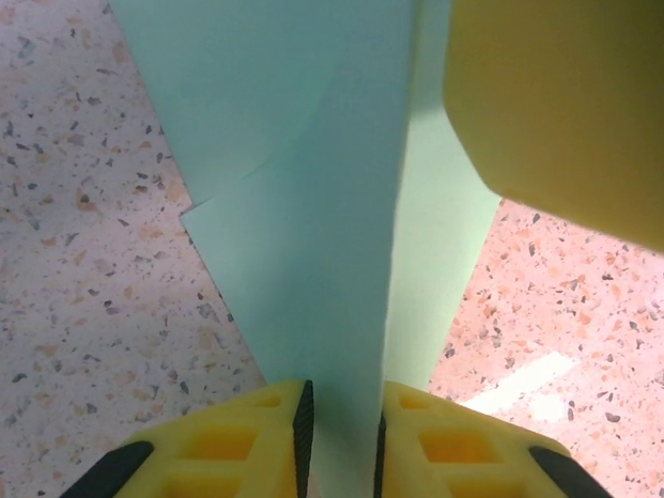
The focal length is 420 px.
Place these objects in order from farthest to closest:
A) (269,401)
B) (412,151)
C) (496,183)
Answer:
(412,151)
(269,401)
(496,183)

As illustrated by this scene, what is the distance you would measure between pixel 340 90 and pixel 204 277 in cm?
5.4

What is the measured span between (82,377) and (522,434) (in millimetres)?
92

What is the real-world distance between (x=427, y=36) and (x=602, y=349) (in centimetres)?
9.1

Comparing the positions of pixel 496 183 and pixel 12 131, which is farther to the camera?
pixel 12 131

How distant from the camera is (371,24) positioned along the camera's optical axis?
0.094 m

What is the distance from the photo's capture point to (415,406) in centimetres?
7.7

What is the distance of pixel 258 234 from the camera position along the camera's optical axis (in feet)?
0.316

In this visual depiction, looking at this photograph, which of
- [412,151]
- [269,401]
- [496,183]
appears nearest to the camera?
[496,183]

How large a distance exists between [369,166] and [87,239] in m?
0.067

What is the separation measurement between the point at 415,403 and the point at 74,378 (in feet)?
0.249

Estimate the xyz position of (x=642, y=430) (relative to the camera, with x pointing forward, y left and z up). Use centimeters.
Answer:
(10.7, -8.1, -4.7)

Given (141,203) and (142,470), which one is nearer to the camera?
(142,470)

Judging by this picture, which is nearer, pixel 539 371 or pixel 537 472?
pixel 537 472

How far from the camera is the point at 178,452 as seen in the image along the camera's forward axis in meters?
0.061

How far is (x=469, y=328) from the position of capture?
10.4 centimetres

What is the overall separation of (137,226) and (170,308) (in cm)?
2.1

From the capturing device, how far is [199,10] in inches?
3.81

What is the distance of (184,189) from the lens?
0.099 meters

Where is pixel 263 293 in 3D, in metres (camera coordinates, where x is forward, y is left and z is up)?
(0.097, 0.016, -0.010)

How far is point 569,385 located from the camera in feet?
0.348

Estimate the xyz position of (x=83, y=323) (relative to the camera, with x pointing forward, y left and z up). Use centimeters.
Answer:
(9.5, 5.7, -1.7)

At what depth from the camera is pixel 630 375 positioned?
10.8 centimetres
